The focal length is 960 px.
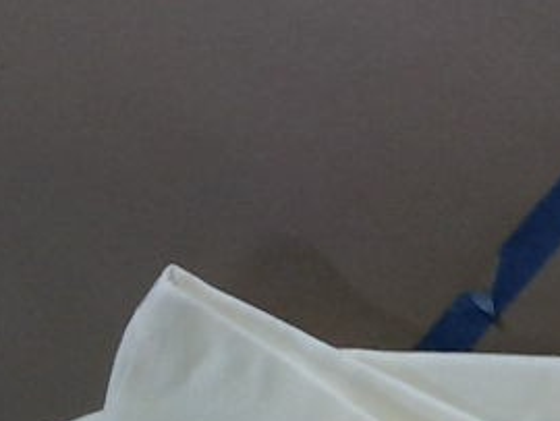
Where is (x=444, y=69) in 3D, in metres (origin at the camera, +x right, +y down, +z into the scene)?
(0.040, -0.034, 0.227)

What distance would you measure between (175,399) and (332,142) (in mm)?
73

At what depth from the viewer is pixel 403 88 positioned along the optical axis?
0.230 m

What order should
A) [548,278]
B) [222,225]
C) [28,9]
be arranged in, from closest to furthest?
[548,278] → [222,225] → [28,9]

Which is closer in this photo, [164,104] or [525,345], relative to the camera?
[525,345]

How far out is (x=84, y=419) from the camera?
0.810ft

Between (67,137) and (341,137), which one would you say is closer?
(341,137)

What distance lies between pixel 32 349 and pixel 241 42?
98mm

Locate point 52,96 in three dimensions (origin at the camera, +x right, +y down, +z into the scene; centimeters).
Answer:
(-6.1, -3.1, 26.1)

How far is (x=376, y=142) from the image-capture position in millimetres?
232

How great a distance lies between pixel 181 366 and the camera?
0.769 feet

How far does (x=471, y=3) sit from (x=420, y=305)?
73 millimetres

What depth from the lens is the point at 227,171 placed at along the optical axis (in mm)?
244

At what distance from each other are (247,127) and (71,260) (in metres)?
0.060

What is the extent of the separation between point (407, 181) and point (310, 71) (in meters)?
0.037

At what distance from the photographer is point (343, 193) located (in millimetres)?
234

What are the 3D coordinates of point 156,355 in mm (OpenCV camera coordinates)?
(-30, 35, 236)

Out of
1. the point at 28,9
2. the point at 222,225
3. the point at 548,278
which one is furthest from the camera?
the point at 28,9

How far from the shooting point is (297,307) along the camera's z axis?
23.5 cm

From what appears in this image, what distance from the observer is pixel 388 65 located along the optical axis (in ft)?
0.760

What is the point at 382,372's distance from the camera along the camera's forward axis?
220 mm

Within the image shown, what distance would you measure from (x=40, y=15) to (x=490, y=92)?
0.125m

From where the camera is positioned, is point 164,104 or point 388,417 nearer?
point 388,417
